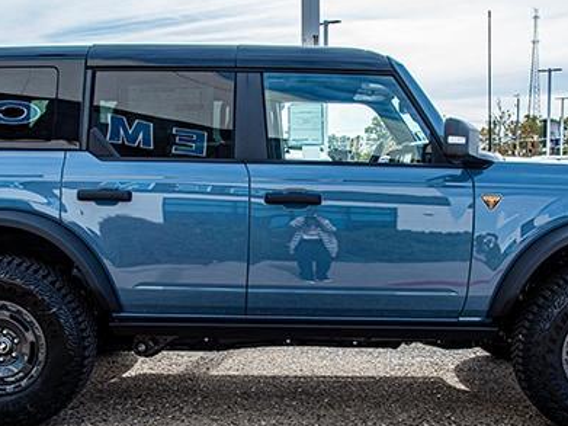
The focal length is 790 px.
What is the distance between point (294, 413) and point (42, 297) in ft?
5.10

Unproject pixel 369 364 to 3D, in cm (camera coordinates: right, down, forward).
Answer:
(62, 110, 576)

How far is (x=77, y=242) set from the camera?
4.25 m

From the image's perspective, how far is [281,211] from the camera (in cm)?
418

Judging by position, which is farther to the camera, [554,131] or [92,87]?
[554,131]

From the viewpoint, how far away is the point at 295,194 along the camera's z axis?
4156mm

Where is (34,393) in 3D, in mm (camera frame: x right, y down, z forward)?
(-1333, 961, 4242)

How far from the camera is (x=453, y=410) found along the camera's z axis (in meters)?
4.64

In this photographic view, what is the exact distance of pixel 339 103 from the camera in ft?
14.3

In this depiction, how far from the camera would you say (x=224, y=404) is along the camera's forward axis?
474 centimetres

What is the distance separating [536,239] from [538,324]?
1.49 ft

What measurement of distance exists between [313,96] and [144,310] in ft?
4.90

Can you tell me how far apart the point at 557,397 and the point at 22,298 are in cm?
288

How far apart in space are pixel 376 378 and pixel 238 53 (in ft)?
7.90

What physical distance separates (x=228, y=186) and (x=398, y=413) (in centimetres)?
166

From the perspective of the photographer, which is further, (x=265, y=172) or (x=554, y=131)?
(x=554, y=131)

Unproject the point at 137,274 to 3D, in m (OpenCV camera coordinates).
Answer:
(-0.79, 0.33, 4.27)

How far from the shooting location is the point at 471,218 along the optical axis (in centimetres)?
419

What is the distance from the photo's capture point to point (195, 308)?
434 centimetres

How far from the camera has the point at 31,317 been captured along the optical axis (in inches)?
167

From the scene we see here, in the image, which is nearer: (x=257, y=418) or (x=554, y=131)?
(x=257, y=418)
